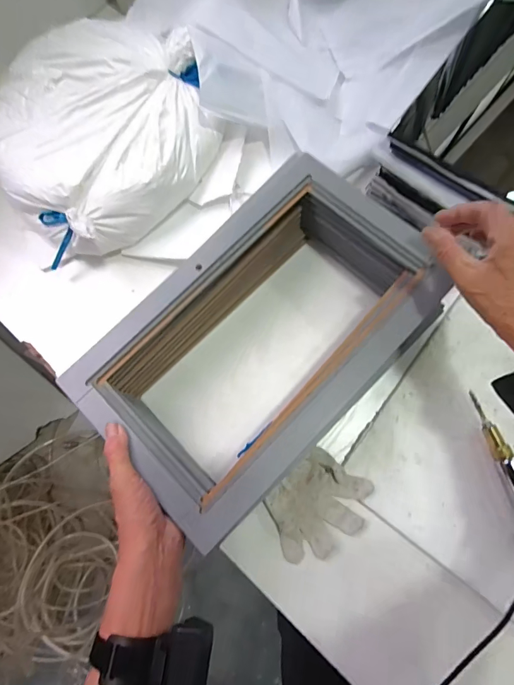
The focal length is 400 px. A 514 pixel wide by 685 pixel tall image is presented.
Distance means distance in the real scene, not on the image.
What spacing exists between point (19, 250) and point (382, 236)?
0.555 m

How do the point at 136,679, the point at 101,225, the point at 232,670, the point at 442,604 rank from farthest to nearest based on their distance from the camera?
the point at 232,670 > the point at 101,225 > the point at 442,604 > the point at 136,679

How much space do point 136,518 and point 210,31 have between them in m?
0.665

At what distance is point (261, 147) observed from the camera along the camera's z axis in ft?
2.041

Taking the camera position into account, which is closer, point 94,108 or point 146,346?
point 146,346

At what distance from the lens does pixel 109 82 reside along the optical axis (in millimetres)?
588

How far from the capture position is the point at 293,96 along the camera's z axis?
2.032 ft

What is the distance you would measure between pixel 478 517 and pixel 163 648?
39.7 cm

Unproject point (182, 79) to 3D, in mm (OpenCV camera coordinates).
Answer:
(-114, -400, 600)

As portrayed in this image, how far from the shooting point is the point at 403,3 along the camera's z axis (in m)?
0.627

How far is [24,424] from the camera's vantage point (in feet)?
4.223

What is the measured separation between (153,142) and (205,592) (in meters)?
1.229

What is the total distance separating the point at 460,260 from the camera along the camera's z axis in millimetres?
373

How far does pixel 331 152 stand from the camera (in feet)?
2.061

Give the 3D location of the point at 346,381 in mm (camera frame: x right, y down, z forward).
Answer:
(97, 42, 431)

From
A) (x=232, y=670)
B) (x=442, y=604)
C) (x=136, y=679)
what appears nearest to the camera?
(x=136, y=679)

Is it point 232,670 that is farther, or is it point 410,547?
point 232,670

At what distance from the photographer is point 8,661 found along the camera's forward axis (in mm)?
1178

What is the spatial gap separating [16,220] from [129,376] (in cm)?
34.6

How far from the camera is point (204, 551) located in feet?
1.287

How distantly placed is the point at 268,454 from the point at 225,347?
7.55 inches

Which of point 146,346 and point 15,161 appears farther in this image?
point 15,161

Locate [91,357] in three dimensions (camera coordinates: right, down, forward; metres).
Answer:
(-0.197, 0.018, 0.472)
